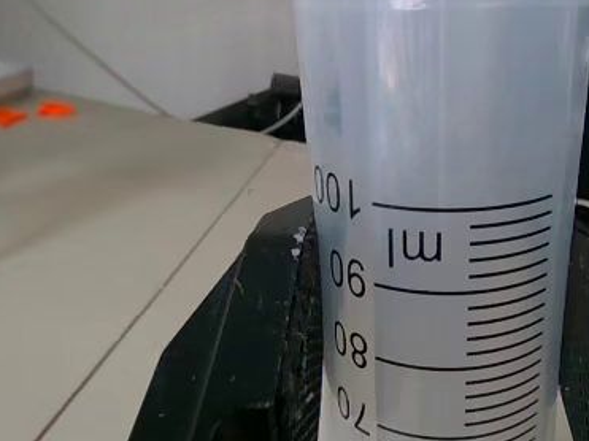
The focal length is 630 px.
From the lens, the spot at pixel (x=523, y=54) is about 6.7 cm away.
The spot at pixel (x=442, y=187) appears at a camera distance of 7.1 cm.
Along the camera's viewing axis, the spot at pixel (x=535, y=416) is 8.6 cm out.
